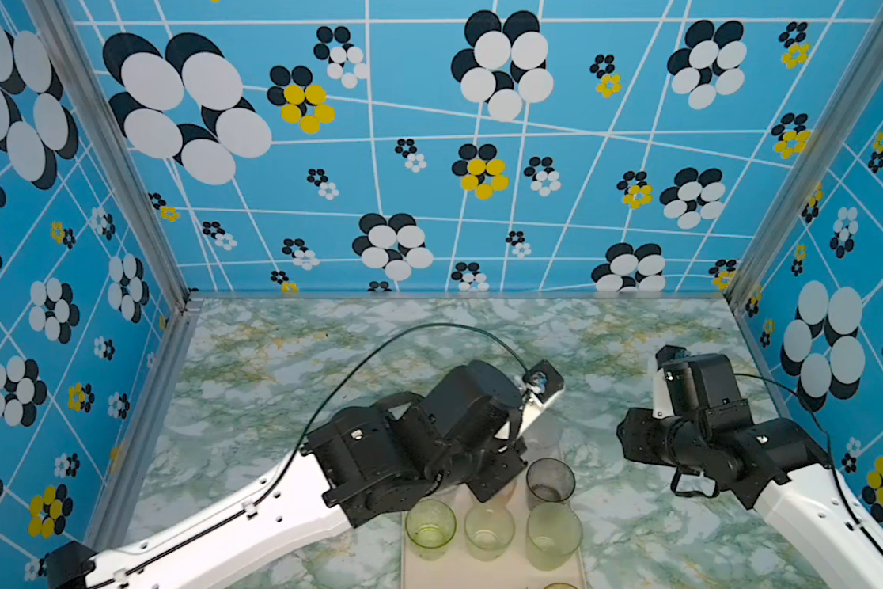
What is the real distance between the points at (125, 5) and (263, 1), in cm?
19.9
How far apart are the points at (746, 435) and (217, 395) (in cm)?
86.3
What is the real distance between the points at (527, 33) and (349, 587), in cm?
86.6
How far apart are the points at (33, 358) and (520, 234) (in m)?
0.852
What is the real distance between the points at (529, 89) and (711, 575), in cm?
79.5
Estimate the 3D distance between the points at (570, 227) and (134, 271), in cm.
84.6
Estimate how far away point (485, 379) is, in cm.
48.0
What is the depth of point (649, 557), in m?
0.882
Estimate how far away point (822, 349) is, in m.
1.001
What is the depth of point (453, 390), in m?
0.464
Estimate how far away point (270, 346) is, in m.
1.145
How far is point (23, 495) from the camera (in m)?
0.801
